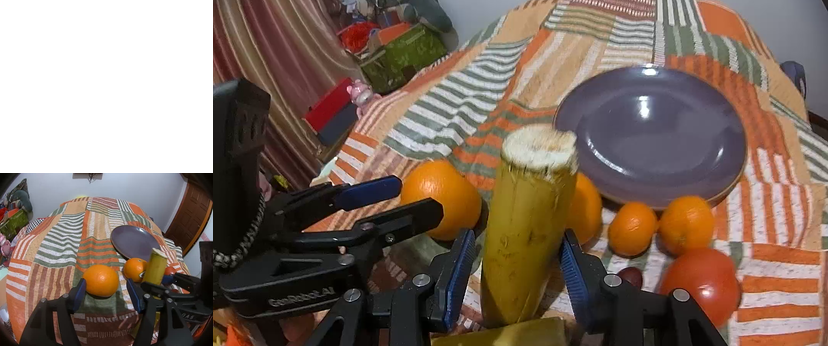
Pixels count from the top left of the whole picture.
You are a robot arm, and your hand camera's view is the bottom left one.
Comparing the surface at (139, 194) with the surface at (170, 267), the nearer to the camera is the surface at (170, 267).
The camera is separated from the big orange at (101, 280) by 12.1 centimetres.
Relative to the camera, the surface at (154, 254) sits at a depth of 12.1 centimetres.
Between the striped patchwork cloth at (55, 247) and the surface at (111, 217), the greater distance from the camera belongs to the surface at (111, 217).
The distance of the big orange at (101, 280) from the striped patchwork cloth at (55, 247) is about 16.9 centimetres.
The camera's distance to the surface at (157, 222) comes out to 155.9 centimetres.
